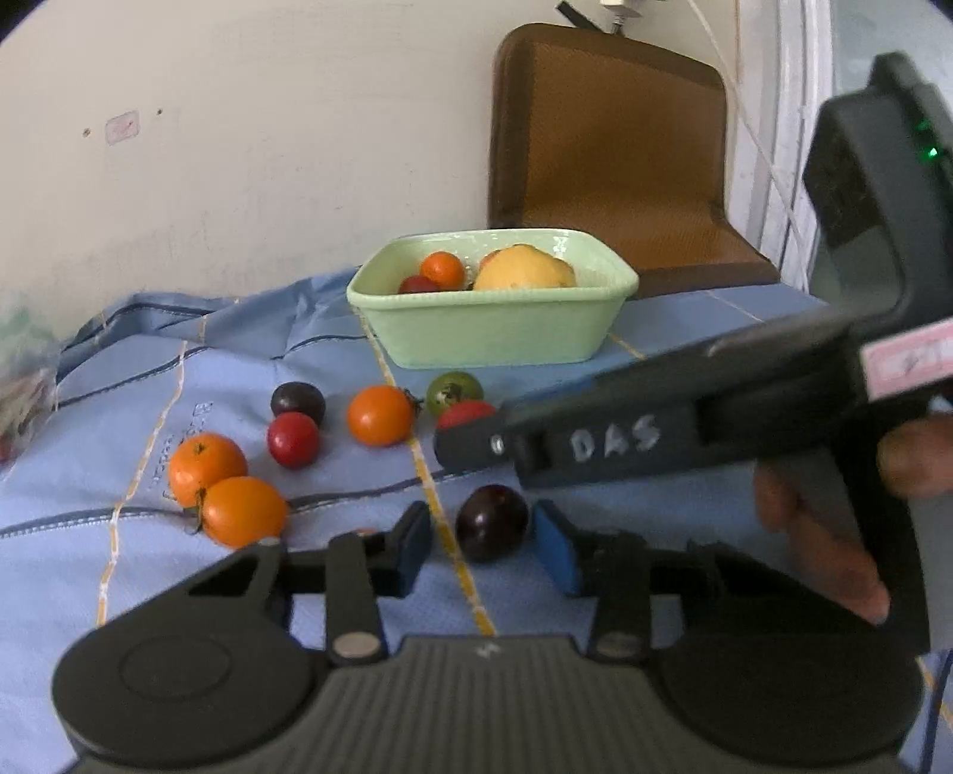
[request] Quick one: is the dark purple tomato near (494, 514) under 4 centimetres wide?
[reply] yep
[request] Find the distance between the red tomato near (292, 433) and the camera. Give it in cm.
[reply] 18.6 centimetres
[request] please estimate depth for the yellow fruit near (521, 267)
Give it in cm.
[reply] 24.2 centimetres
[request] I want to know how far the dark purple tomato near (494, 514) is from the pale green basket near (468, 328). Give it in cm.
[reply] 12.7 centimetres
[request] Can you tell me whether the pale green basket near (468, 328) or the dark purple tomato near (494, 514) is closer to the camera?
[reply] the dark purple tomato
